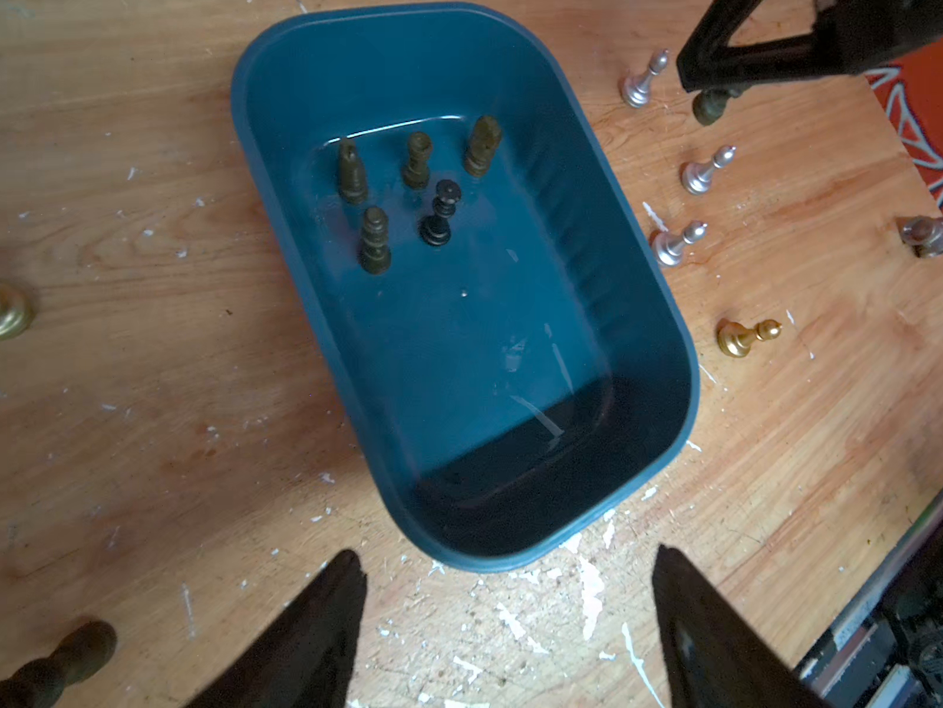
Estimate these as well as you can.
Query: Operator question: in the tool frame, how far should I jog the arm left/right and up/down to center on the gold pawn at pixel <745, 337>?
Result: Move 173 millimeters to the right and 36 millimeters down.
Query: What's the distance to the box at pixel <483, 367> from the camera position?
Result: I'd say 233 millimeters.
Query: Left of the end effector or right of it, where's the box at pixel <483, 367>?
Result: I'm going with left.
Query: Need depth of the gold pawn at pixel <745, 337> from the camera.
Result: It's roughly 283 millimeters from the lens.
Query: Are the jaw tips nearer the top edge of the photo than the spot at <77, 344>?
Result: No.
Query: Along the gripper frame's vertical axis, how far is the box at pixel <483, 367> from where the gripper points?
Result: The up/down move of the end effector in its own frame that lines it up with the box at pixel <483, 367> is 29 millimeters down.
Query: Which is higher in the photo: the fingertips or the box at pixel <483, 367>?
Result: The box at pixel <483, 367> is higher in the photo.
